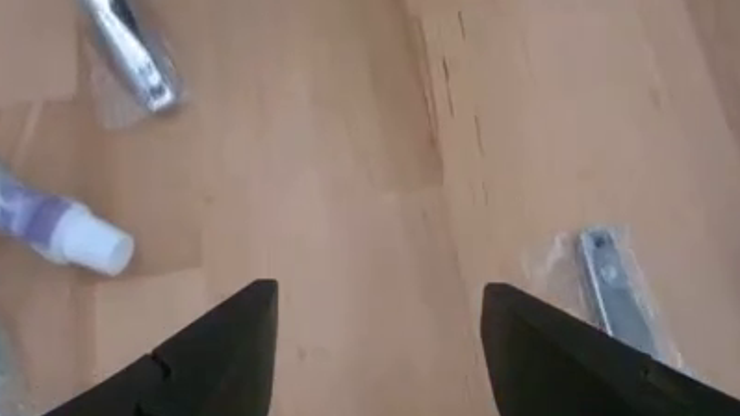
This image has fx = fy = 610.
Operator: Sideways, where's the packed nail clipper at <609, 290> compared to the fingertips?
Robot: I'd say 3.2 inches right.
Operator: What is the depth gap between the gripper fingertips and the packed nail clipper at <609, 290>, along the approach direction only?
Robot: 3.3 inches in the pointing direction.
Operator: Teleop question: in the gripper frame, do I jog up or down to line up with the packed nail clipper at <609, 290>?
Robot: Shift down.
